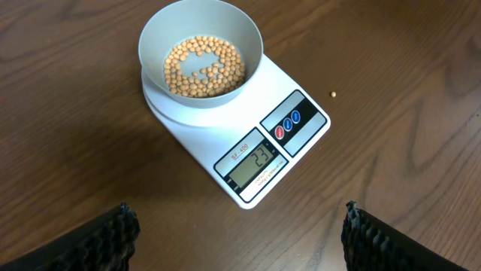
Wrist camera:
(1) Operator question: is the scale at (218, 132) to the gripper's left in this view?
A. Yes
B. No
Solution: A
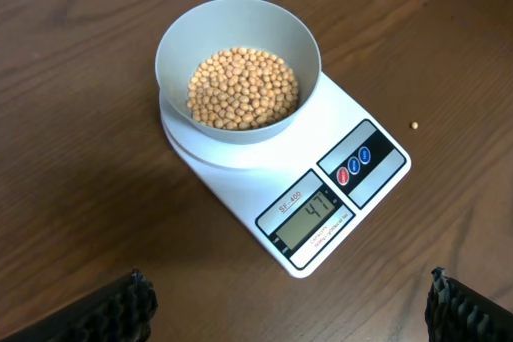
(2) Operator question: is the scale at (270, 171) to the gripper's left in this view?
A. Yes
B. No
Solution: A
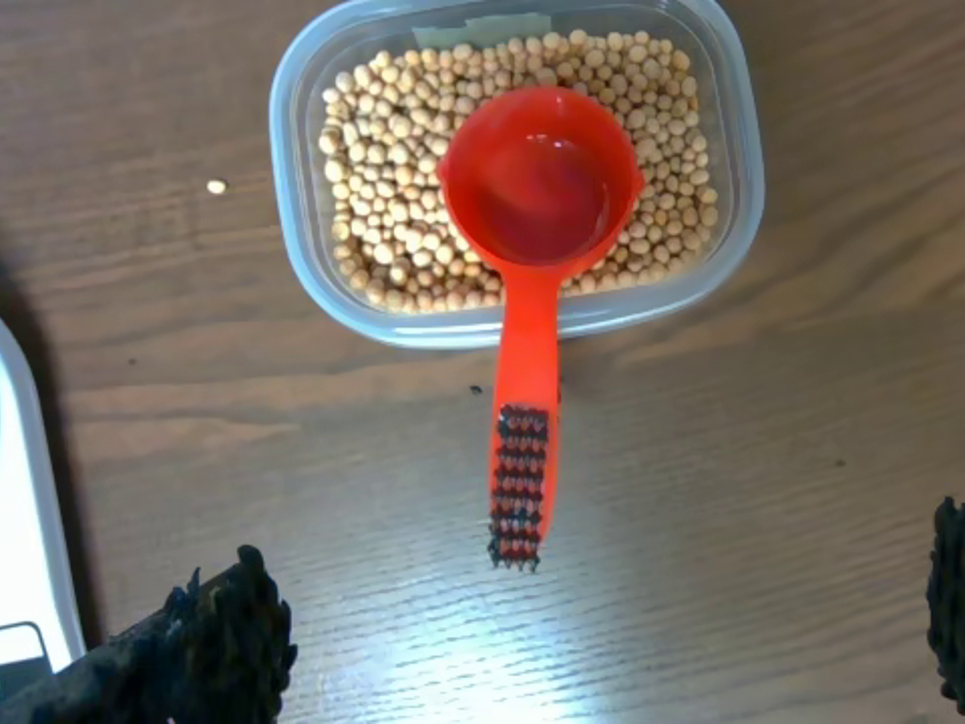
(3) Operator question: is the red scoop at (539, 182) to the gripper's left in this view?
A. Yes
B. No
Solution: A
